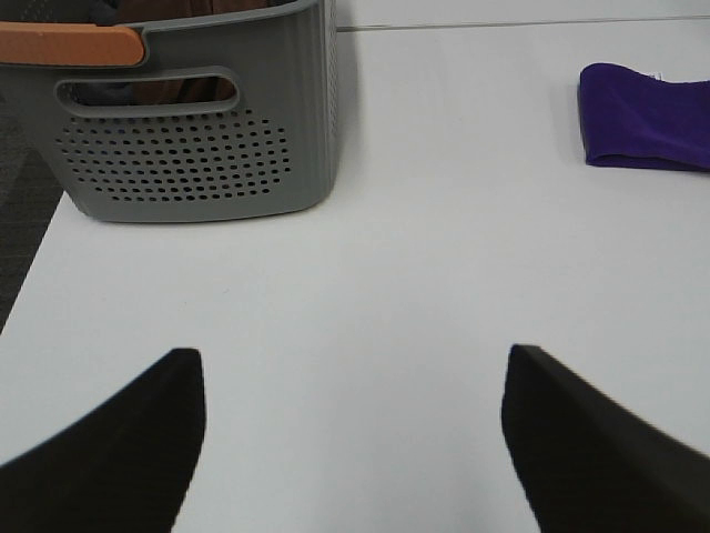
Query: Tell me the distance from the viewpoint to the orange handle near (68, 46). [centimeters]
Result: Its depth is about 32.4 cm.
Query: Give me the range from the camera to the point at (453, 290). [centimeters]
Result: Close to 42.6 cm.
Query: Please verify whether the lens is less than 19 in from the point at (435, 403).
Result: yes
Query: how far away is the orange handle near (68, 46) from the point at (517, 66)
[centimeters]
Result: Roughly 46.5 cm in a straight line.
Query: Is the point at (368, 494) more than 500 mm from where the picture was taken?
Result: no
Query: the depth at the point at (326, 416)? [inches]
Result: The point at (326, 416) sits about 14.3 in away.
